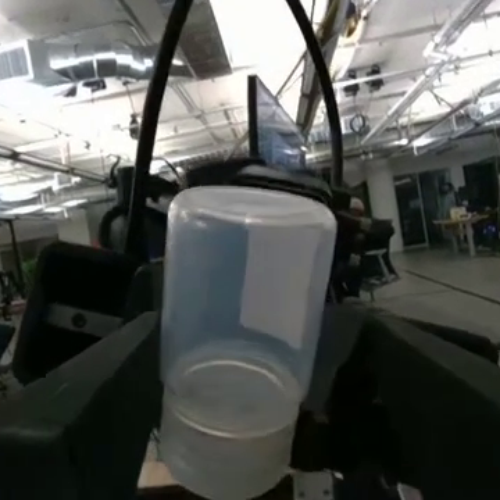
Q1. The bottle sideways from the fingers: how far?
A1. left by 0.2 inches

